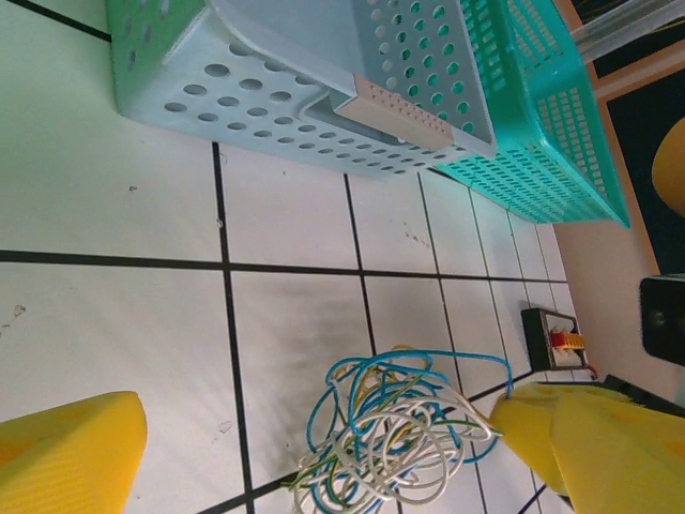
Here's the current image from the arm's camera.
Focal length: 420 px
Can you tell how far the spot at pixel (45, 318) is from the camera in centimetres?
~14.0 cm
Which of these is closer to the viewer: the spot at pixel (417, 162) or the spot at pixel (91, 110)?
The spot at pixel (91, 110)
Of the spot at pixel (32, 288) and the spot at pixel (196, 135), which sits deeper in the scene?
The spot at pixel (196, 135)
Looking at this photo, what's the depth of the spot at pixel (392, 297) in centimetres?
~29.0 cm
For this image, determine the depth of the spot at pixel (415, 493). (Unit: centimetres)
~25.7 cm
